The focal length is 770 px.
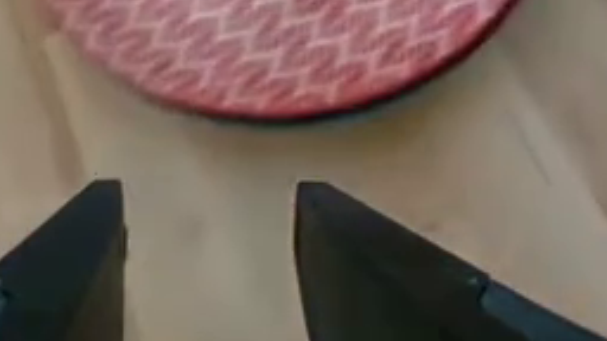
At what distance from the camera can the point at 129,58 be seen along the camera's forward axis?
29.1cm

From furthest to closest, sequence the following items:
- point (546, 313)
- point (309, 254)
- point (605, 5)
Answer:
point (605, 5), point (309, 254), point (546, 313)

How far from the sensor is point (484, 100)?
1.052 feet

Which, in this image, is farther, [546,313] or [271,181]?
[271,181]

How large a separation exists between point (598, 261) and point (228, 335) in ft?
0.438

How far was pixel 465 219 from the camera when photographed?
30.7 centimetres

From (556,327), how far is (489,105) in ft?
0.839

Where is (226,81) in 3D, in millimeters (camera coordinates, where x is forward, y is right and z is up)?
(287, -29, 33)

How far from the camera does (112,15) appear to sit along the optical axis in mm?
299

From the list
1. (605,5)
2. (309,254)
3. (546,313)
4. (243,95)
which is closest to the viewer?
(546,313)

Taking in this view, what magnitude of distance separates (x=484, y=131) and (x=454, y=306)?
0.250 metres

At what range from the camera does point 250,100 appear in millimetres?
282

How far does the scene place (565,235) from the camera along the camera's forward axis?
1.001 feet

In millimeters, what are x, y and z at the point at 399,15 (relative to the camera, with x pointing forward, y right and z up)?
(298, 35, 59)

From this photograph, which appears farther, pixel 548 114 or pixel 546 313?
pixel 548 114

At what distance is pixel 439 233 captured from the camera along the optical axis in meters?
0.306

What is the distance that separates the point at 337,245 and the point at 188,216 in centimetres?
22.3

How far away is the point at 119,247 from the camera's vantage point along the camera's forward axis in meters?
0.087

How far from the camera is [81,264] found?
7.6cm

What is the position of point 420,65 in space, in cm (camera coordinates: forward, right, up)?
(28.5, 4.0, 3.8)

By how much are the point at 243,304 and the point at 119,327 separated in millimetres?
205

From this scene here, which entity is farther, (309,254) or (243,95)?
(243,95)

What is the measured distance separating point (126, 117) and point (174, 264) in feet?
0.216
